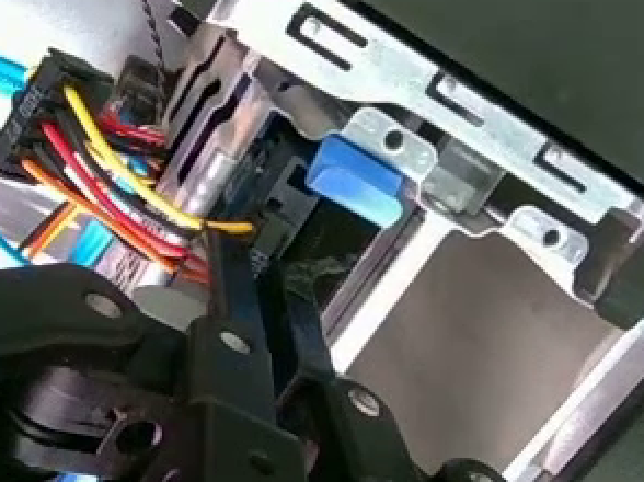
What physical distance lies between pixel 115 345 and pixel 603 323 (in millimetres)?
108

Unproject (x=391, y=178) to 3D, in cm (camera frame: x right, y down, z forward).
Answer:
(1.1, -1.0, 15.6)

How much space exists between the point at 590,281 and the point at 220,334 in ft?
0.26

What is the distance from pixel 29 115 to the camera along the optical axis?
14.9cm

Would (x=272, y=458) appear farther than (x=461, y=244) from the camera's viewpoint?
No

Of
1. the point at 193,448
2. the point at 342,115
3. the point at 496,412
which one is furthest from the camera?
the point at 496,412

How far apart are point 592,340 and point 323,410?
78mm

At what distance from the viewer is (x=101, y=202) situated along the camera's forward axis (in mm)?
159

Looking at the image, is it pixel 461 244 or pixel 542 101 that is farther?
pixel 461 244

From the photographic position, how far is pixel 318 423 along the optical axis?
120mm

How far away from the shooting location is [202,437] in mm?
91

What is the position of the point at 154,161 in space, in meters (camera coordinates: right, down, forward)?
(-0.038, -0.018, 0.199)

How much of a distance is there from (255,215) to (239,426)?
0.07 meters

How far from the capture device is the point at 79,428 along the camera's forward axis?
0.347 ft

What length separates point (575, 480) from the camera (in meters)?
0.17

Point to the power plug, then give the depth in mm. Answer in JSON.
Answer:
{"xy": [38, 119], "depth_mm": 149}

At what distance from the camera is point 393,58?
0.453 ft

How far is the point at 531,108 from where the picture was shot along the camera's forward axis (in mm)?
142
